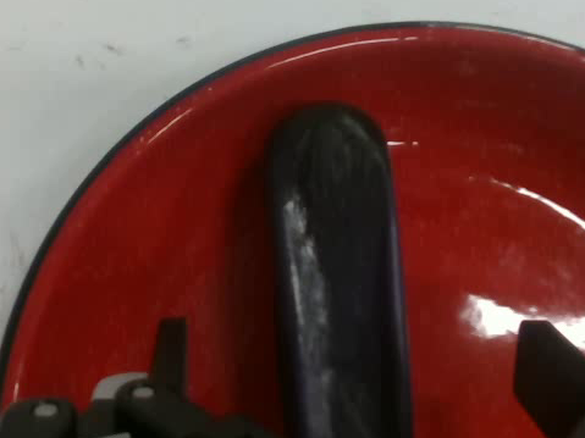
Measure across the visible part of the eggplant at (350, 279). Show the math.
Physical span ≈ 3.4 cm
Endpoints: (279, 286), (400, 275)
Span in pixels = √((400 - 279)² + (286 - 275)²) = 121 px
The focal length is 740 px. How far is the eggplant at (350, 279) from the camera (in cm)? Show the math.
Depth = focal length × physical span / span in pixels = 740 × 3.4 / 121 = 20.8 cm
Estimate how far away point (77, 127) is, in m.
0.264
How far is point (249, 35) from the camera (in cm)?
27.8
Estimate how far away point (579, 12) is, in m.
0.279
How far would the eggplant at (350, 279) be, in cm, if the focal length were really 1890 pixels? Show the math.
Depth = focal length × physical span / span in pixels = 1890 × 3.4 / 121 = 53.1 cm
